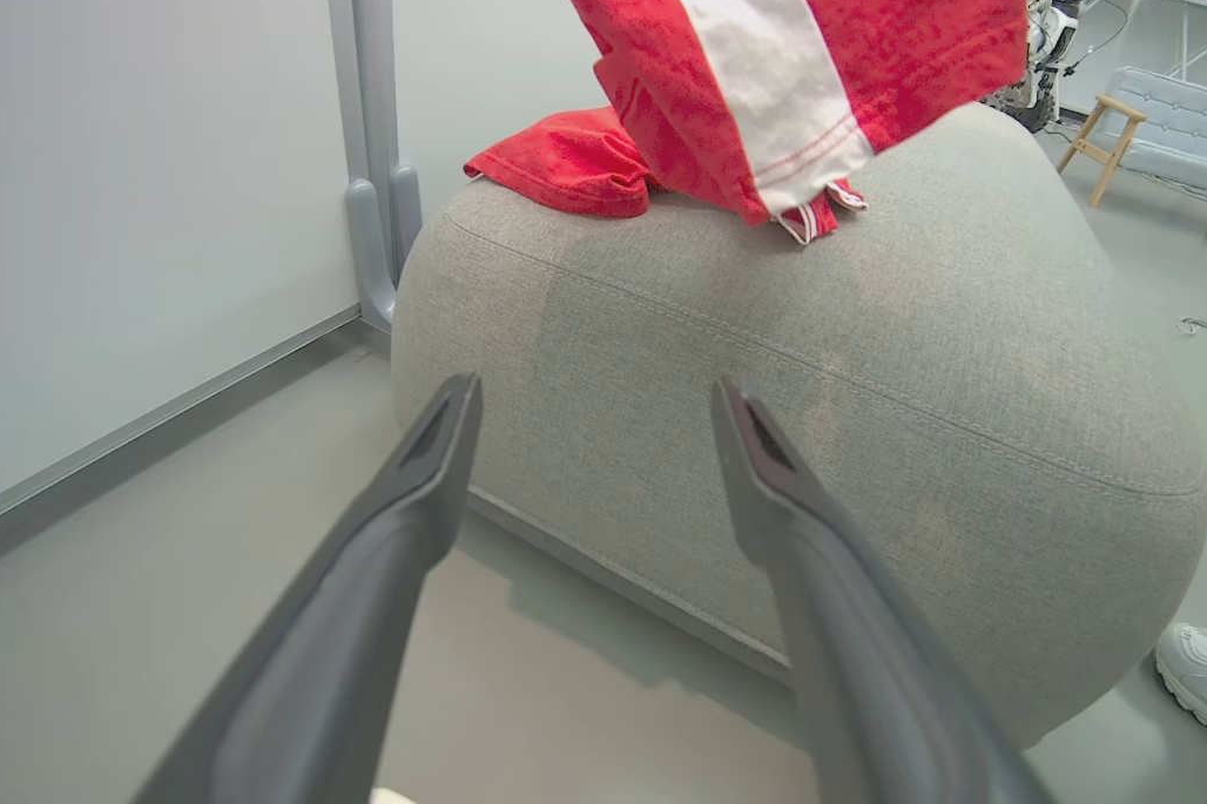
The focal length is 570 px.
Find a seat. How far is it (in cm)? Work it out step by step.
Location: (791, 404)
Opposite edges: (548, 209), (1196, 568)
Size in the image = √((1196 - 548)² + (568 - 209)²) = 741 px
Real size ≈ 42.7 cm
Distance from the camera = focal length × real size / size in the image = 570 × 42.7 / 741 = 32.8 cm
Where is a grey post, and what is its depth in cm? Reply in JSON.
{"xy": [369, 136], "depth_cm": 64.3}
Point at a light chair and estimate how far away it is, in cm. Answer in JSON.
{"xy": [1189, 154], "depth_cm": 159.4}
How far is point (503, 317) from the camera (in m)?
0.385
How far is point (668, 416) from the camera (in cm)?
34.9
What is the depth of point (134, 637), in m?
0.448
